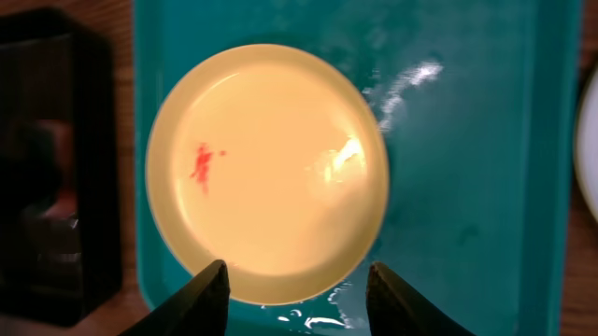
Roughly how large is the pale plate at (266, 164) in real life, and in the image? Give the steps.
True span ≈ 19.1 cm
Edges: (267, 45), (267, 303)
Span in the image = 303 − 45 = 258 px
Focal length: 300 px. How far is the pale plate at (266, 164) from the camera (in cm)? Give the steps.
Distance from the camera = focal length × true span ÷ span in the image = 300 × 19.1 ÷ 258 = 22.2 cm
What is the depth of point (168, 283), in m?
0.268
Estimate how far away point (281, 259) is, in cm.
23.3
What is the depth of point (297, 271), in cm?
23.0
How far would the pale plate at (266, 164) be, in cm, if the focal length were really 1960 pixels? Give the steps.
Distance from the camera = focal length × true span ÷ span in the image = 1960 × 19.1 ÷ 258 = 145.1 cm
